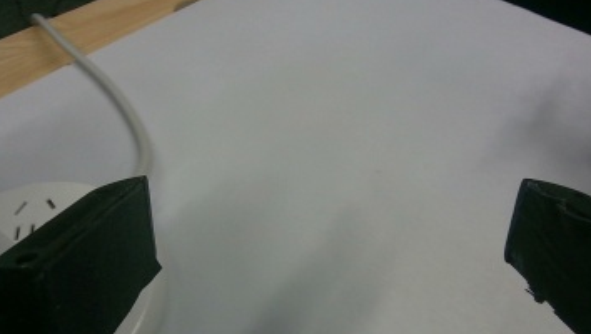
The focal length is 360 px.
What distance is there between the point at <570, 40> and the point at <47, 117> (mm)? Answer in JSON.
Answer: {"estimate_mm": 498}
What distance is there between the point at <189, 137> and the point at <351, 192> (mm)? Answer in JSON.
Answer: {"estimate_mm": 121}
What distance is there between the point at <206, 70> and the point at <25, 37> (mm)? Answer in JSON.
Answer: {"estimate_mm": 184}
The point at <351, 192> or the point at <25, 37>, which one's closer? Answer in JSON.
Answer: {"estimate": "point at <351, 192>"}
